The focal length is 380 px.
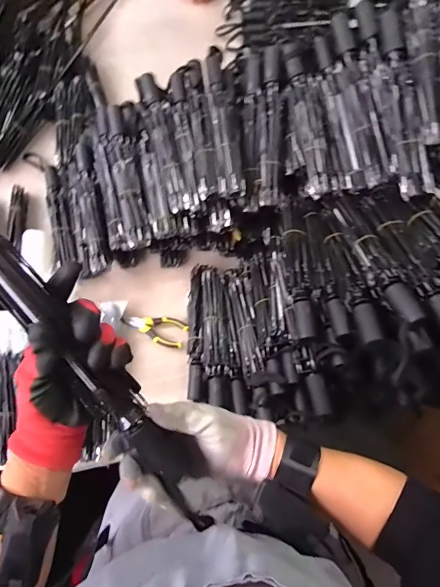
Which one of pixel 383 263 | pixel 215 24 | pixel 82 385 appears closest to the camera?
pixel 82 385

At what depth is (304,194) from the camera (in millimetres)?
707

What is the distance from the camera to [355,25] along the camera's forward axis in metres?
0.60

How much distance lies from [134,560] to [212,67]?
0.74 metres

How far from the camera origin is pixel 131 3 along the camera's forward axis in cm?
97.5

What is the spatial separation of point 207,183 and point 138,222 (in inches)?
5.95

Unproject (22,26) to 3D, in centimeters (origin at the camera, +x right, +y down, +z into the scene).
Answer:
(-49.9, -67.3, 95.9)

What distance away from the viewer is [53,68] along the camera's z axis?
3.082 feet

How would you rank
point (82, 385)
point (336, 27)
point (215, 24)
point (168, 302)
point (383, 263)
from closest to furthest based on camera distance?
point (82, 385) → point (383, 263) → point (336, 27) → point (168, 302) → point (215, 24)

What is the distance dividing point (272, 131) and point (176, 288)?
37.1 centimetres

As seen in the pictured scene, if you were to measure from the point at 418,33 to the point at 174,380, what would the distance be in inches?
27.75

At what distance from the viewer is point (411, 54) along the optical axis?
1.817ft

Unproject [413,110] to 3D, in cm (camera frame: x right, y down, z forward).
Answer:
(28.7, -27.1, 56.2)

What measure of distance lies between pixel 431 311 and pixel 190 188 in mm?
440

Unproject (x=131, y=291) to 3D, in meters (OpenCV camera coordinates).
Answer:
(-0.196, -0.004, 0.843)

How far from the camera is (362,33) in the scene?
1.978ft

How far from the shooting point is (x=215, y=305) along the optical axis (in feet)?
2.38

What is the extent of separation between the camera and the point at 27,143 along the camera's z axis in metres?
0.90

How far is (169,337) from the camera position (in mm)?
779

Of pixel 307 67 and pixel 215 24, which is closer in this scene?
pixel 307 67

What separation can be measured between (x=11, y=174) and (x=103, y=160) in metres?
0.31

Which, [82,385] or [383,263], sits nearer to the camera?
[82,385]

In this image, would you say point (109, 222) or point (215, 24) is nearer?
point (109, 222)
